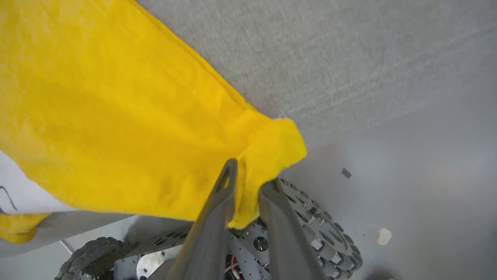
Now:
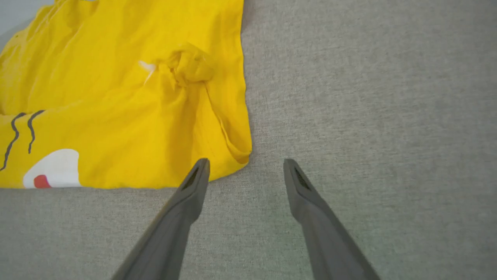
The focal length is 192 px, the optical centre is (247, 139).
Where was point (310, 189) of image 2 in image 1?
on the gripper
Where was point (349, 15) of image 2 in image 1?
out of view
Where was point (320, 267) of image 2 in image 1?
on the gripper
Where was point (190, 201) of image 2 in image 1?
on the gripper
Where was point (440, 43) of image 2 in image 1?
out of view
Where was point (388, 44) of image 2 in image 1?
out of view
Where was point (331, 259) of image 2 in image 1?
on the gripper
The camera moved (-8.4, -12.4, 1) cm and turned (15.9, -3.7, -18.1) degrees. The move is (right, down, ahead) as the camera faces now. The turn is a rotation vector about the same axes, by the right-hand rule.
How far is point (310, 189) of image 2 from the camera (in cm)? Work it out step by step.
Match in image 1: it moves with the camera, so can't triangulate
Depth ≈ 8.3 cm
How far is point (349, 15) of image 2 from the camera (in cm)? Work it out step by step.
Match in image 1: out of view, so can't triangulate
Depth ≈ 14.6 cm
